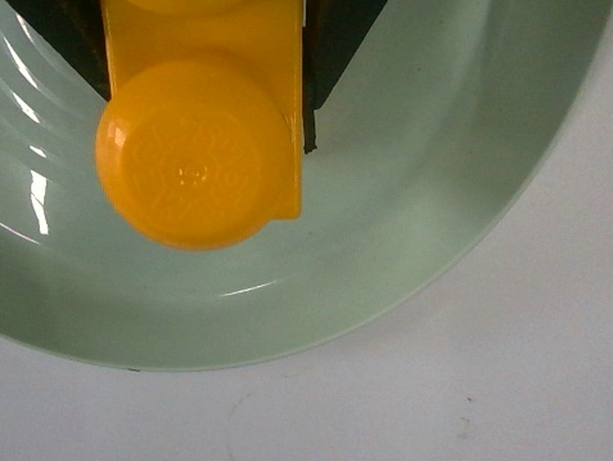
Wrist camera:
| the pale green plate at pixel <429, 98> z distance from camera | 12 centimeters |
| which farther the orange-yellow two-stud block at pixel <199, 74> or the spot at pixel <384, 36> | the spot at pixel <384, 36> |
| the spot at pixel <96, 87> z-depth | 8 centimeters |
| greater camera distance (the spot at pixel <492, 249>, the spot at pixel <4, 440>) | the spot at pixel <4, 440> |
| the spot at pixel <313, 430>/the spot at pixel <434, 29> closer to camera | the spot at pixel <434, 29> |
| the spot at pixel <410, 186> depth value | 12 centimeters |
